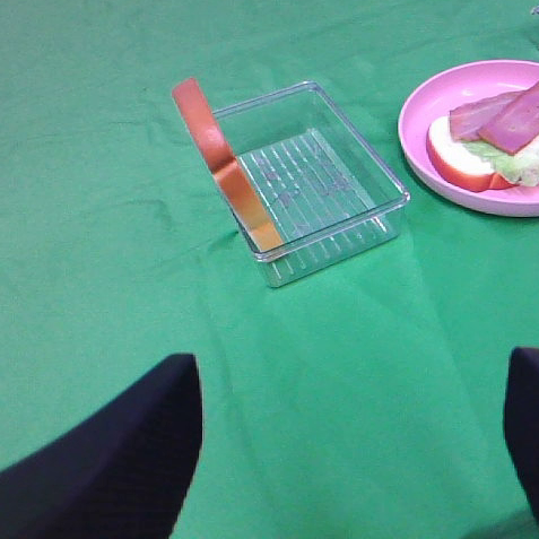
**Would the bread @ (452, 158) be left of centre in a horizontally flipped copy of this image?**
yes

**To keep the bread @ (452, 158) in view, which half of the photo should you cover, the left or right?**
left

